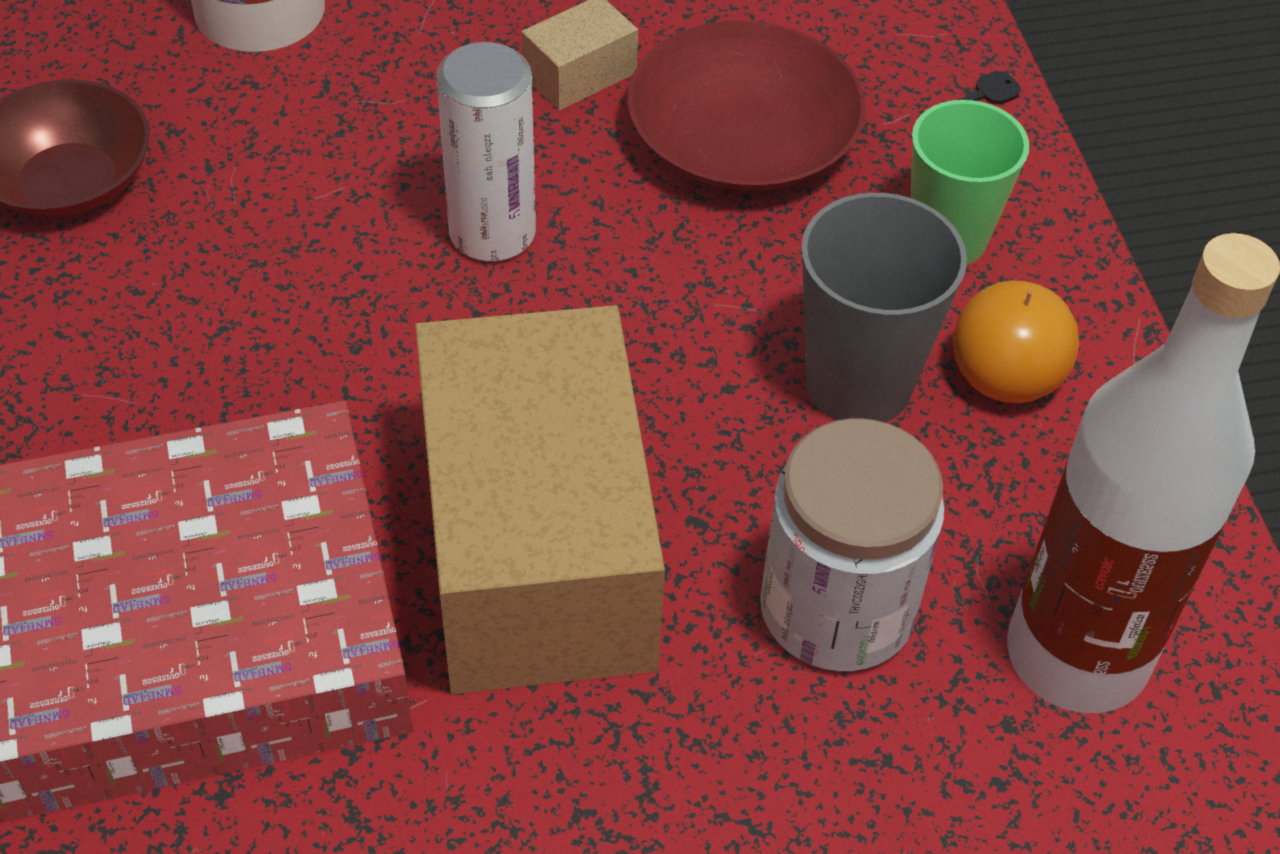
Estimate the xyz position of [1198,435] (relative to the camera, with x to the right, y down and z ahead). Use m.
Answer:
(0.237, 0.004, 0.791)

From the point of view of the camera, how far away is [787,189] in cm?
117.8

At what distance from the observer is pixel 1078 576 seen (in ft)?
2.873

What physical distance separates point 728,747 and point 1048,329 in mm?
297

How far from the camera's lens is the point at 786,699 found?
0.957 m

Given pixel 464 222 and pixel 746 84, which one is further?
pixel 746 84

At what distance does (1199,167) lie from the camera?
247.7cm

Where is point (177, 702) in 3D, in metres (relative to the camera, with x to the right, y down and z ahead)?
(-0.218, 0.130, 0.880)

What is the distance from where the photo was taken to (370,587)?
36.27 inches

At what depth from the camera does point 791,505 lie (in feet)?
2.922

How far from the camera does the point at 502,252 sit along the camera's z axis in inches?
44.25

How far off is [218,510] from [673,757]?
0.262 metres

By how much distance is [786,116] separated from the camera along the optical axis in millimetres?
1213

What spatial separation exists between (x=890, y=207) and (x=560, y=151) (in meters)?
0.260

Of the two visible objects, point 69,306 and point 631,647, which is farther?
point 69,306

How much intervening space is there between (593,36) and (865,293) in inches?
10.71

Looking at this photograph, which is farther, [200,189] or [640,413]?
[200,189]
